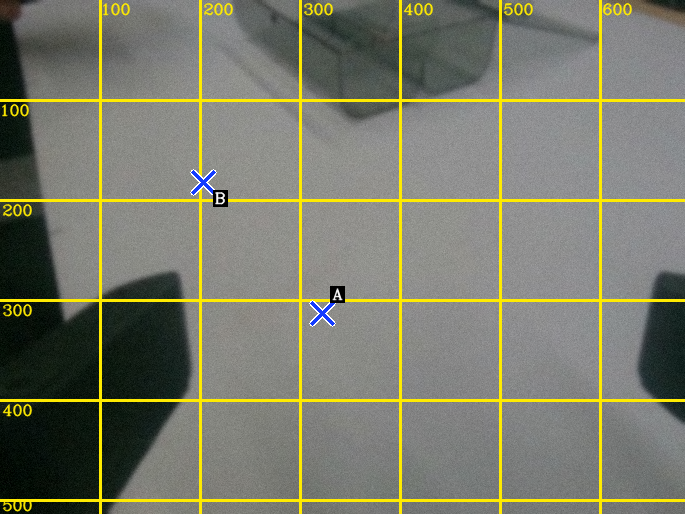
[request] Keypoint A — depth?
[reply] 18.9 cm
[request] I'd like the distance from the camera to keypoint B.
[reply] 25.5 cm
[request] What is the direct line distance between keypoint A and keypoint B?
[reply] 11.3 cm
